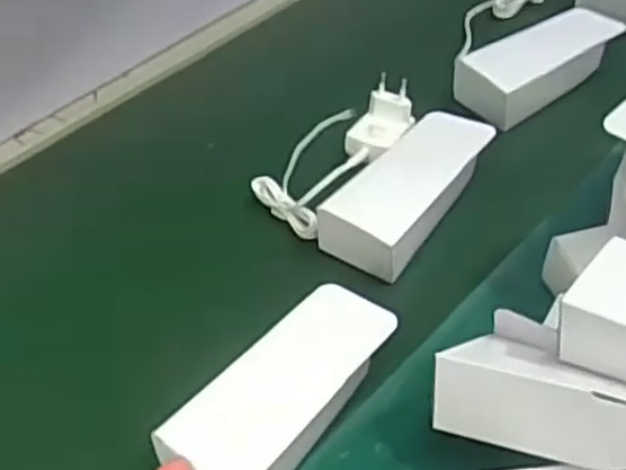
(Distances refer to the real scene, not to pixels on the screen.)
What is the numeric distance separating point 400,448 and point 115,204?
0.30m

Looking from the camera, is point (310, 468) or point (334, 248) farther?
point (334, 248)

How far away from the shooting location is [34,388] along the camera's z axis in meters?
0.58

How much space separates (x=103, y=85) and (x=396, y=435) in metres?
0.47

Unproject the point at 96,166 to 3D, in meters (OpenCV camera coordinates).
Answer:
(-0.165, -0.053, 0.623)

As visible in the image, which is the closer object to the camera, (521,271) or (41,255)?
(521,271)

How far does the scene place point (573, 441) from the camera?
37.3 centimetres

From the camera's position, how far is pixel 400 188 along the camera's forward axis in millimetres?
561

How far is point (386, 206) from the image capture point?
0.55 metres

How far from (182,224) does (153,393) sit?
0.13m

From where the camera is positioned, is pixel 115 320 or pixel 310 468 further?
pixel 115 320

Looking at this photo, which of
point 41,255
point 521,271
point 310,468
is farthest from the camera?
point 41,255

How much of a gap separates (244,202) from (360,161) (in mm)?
96

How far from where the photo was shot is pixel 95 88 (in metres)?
0.76

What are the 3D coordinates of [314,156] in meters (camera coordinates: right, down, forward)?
(0.002, -0.065, 0.657)

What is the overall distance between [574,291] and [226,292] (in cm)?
29.3

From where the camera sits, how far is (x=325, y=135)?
0.68m

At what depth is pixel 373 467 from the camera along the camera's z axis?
453 millimetres

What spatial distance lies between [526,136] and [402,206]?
187 millimetres

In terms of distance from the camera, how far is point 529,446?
0.39 m

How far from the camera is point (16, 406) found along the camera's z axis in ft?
1.88

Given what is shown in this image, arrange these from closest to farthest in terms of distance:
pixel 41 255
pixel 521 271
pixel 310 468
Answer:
pixel 310 468 → pixel 521 271 → pixel 41 255

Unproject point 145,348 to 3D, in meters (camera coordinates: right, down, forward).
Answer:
(-0.123, 0.085, 0.600)
